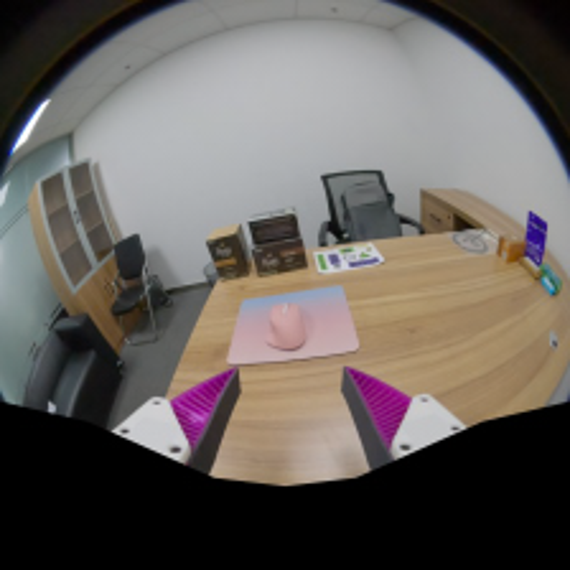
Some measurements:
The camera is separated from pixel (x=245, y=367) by 40.7 centimeters.
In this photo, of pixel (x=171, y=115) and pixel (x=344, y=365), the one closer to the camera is pixel (x=344, y=365).
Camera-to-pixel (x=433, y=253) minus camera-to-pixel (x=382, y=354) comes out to 22.3 centimeters.
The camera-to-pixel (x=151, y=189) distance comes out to 167.0 centimeters.
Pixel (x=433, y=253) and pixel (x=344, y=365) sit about 48.8 centimeters from each other.
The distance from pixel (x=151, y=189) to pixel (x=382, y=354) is 219.4 centimeters.
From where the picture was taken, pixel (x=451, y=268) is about 50.5 centimeters away.
